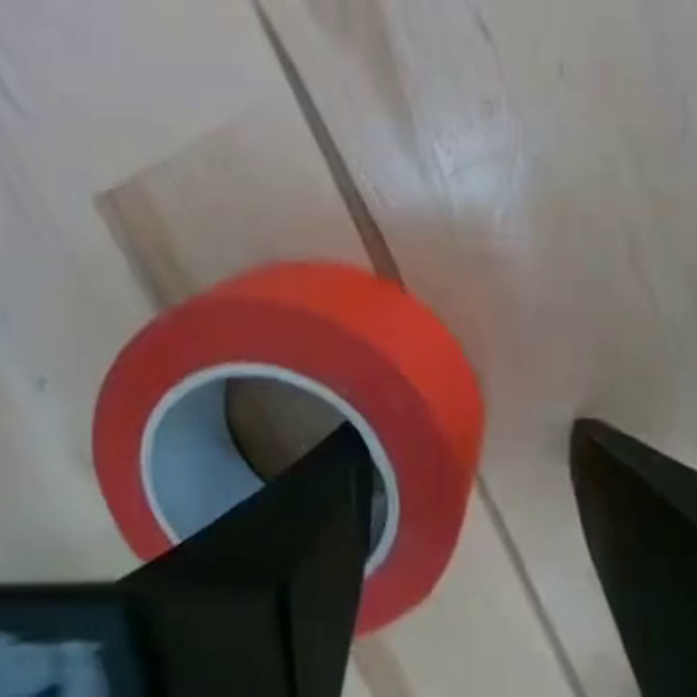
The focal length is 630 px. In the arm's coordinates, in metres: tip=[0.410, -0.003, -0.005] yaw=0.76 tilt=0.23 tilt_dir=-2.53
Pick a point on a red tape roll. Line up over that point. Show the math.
Red tape roll: pixel (312, 326)
Going straight down, the gripper lands at: (489, 454)
Error right in the picture ≈ -0.023 m
Error up in the picture ≈ 0.027 m
Picture right, in the arm's axes = (cos(yaw), sin(yaw)) = (cos(0.76), sin(0.76)) = (0.725, 0.689)
Picture up, in the arm's axes = (-sin(yaw), cos(yaw)) = (-0.689, 0.725)
Move = error right × picture right + error up × picture up = -0.023 × (0.725, 0.689) + 0.027 × (-0.689, 0.725) = (-0.035, 0.004) m
Target = tip + move = (0.410, -0.003) + (-0.035, 0.004) = (0.375, 0.001) m
Length of the move = √((-0.035)² + 0.004²) = 0.035 m
Already lined up (within 0.02 m)? 0.035 ≥ 0.02, so no
